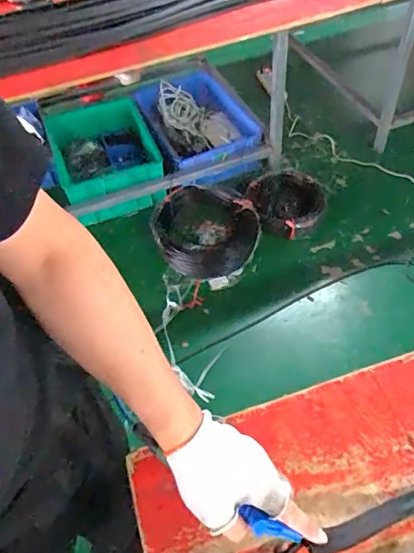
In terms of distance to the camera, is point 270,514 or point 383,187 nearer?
point 270,514

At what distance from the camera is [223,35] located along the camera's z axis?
1.429 metres

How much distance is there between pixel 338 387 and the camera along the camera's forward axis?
0.714 meters

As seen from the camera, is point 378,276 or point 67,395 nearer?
point 67,395

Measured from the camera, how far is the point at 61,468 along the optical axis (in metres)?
0.594

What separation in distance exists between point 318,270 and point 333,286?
8.9 cm

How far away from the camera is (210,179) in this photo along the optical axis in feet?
6.381

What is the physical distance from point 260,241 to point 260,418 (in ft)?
3.920

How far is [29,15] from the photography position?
1.581m

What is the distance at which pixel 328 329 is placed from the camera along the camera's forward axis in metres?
1.624

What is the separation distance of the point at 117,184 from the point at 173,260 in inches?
18.52

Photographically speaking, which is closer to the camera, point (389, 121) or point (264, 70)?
point (389, 121)

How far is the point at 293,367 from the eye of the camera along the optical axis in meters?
1.566

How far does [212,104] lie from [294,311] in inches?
43.82

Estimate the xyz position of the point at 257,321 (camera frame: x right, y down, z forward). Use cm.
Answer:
(18.0, 16.0, 167.4)

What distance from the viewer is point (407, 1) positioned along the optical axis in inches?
89.03

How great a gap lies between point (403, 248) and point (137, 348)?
1.581 m

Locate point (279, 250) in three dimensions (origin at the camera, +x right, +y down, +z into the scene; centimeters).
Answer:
(28.0, -10.0, 181.2)

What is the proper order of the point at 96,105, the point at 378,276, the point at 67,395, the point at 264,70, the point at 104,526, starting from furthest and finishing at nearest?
the point at 264,70 → the point at 96,105 → the point at 378,276 → the point at 104,526 → the point at 67,395

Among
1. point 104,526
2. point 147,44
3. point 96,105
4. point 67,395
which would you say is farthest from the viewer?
point 96,105

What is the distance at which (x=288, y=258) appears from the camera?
5.876 ft

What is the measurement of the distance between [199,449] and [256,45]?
2.541 metres

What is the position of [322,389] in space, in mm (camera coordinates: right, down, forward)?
(174, 169, 710)
